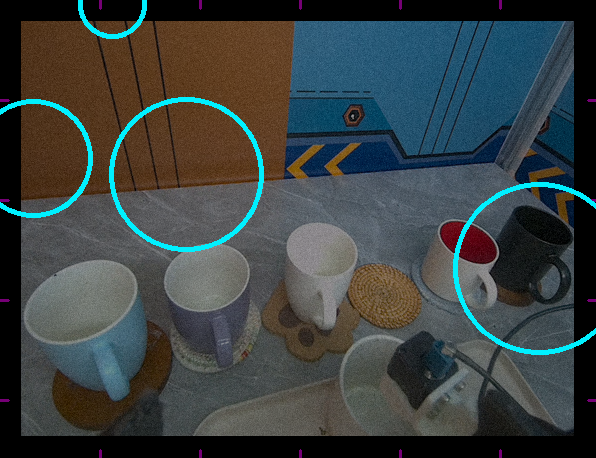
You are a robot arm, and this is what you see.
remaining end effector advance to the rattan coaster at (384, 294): 33cm
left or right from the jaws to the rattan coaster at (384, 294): Right
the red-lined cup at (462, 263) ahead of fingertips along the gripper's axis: 30cm
